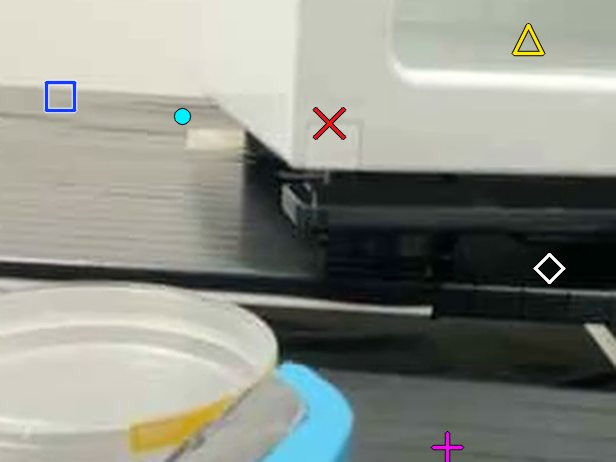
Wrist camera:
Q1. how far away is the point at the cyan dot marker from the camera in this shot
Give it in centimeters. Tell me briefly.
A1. Around 79.9 cm.

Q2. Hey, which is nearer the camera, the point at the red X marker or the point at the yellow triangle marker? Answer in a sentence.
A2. The point at the red X marker is closest.

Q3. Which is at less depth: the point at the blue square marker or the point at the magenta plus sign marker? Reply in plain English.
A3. Should be the point at the magenta plus sign marker.

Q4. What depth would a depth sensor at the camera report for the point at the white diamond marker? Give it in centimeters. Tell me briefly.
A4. 40.0 cm from the camera.

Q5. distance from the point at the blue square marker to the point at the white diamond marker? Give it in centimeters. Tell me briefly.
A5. roughly 58.7 cm

